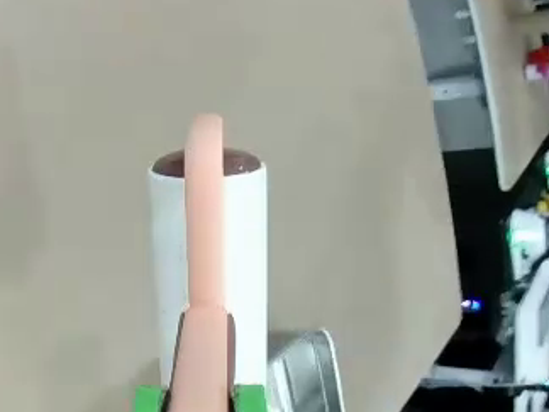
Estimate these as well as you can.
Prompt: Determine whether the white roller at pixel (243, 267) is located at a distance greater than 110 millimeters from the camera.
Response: Yes.

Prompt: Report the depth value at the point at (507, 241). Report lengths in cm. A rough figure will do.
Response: 179 centimeters.

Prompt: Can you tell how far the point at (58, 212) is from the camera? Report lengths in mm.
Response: 355 millimeters.

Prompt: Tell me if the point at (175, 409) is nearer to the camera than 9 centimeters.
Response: No.

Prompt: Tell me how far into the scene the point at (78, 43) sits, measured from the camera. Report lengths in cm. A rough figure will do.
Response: 38 centimeters.

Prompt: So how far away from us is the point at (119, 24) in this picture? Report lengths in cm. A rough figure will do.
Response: 41 centimeters.

